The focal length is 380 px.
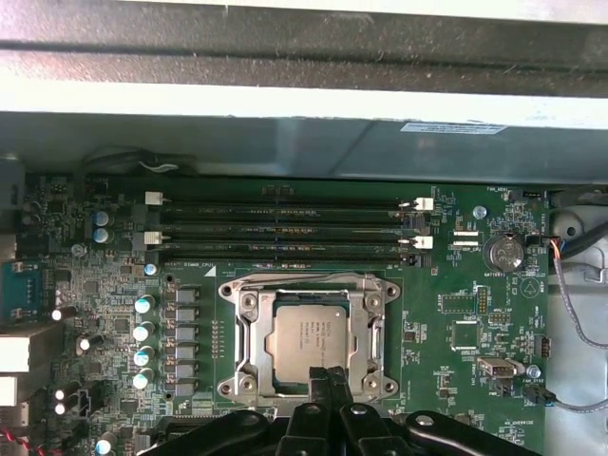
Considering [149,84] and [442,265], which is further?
[442,265]

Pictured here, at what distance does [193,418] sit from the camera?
20.9 cm

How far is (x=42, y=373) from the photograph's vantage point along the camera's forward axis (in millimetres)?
197

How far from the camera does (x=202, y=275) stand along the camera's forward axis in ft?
0.69

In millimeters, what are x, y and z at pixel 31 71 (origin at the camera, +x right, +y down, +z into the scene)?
(-45, -27, 62)

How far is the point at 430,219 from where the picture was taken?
219 millimetres

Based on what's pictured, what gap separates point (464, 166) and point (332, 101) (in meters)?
0.13

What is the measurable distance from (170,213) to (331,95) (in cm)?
15.9

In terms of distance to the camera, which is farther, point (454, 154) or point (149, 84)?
point (454, 154)

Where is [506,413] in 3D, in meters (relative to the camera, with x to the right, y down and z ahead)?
(0.121, 0.108, 0.222)

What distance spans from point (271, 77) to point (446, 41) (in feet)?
0.10

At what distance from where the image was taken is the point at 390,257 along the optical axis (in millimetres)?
213

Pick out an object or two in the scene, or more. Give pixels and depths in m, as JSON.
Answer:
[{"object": "coin battery", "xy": [503, 253], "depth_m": 0.216}, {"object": "silver cpu cover", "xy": [244, 328], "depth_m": 0.207}]

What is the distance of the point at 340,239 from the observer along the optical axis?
0.21 m

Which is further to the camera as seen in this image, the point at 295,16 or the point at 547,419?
the point at 547,419

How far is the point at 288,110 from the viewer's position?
0.07 m

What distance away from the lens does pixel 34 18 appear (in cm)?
6.1

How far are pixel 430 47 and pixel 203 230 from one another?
166 mm
